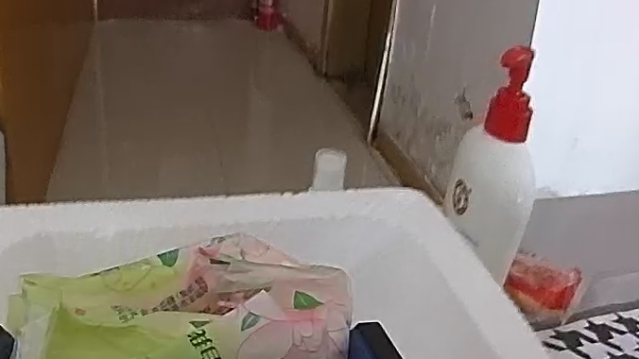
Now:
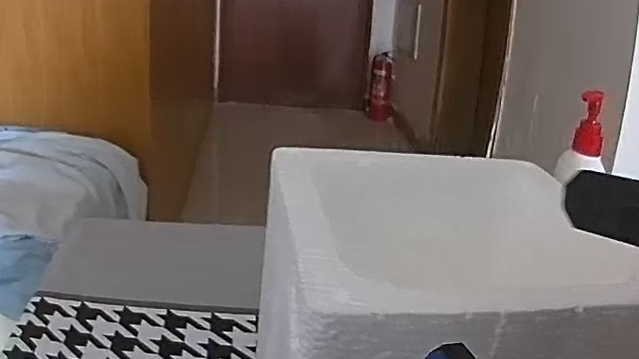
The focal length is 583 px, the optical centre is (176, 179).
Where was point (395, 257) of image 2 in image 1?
hidden
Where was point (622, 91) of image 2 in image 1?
[531, 4]
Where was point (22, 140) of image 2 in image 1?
out of view
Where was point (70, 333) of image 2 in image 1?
out of view
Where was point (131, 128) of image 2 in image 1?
out of view
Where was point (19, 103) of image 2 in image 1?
out of view
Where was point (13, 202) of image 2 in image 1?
out of view
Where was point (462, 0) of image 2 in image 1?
out of view
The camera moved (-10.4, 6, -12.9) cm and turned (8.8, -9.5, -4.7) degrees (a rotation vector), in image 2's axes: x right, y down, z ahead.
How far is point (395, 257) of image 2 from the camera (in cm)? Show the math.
Match in image 1: hidden, so can't triangulate
Estimated depth ~ 34.4 cm
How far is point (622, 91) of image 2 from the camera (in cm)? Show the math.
Match in image 1: (531, 4)
Lens distortion: too large to triangulate
Estimated depth ~ 117.9 cm
